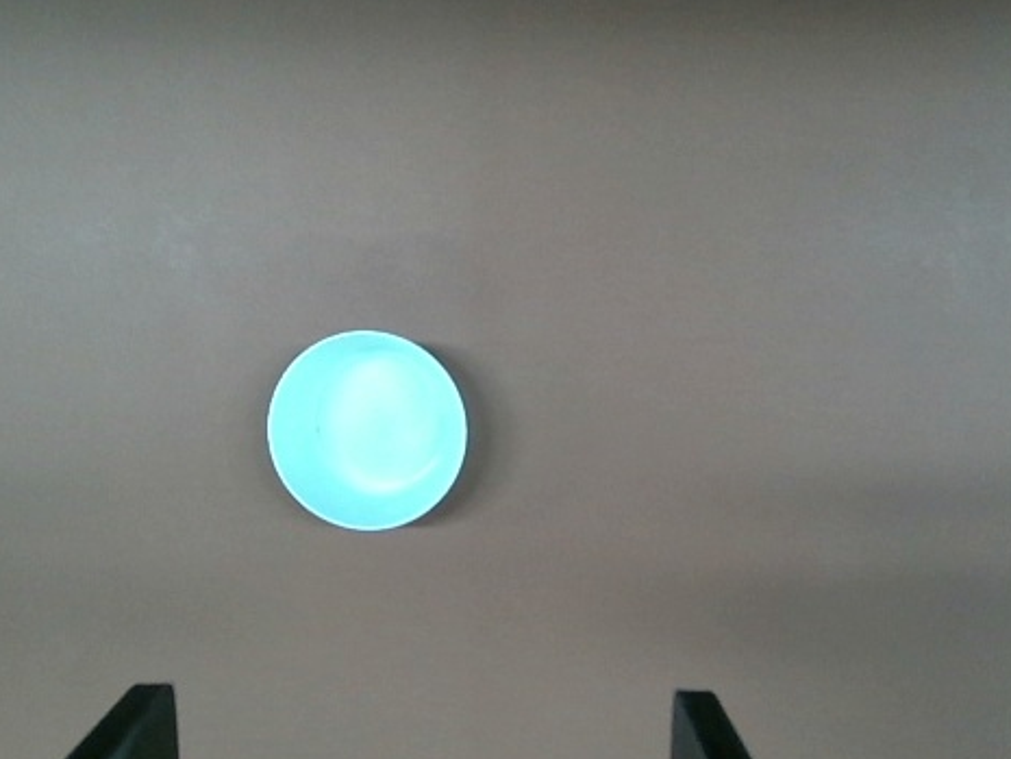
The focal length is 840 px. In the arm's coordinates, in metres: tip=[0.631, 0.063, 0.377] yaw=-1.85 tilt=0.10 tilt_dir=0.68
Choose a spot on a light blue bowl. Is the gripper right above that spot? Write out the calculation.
Light blue bowl: at (368, 425)
Spot straight below the gripper: (515, 460)
Offset right in the picture ≈ -0.094 m
Offset up in the picture ≈ 0.024 m
Picture right, in the arm's axes = (cos(yaw), sin(yaw)) = (cos(-1.85), sin(-1.85)) = (-0.276, -0.961)
Picture up, in the arm's axes = (-sin(yaw), cos(yaw)) = (0.961, -0.276)
Move = offset right × picture right + offset up × picture up = -0.094 × (-0.276, -0.961) + 0.024 × (0.961, -0.276) = (0.049, 0.084) m
Goal = tip + move = (0.631, 0.063) + (0.049, 0.084) = (0.680, 0.147) m
Length of the move = √(0.049² + 0.084²) = 0.097 m
Lined up (within 0.02 m)? 0.097 ≥ 0.02, so no
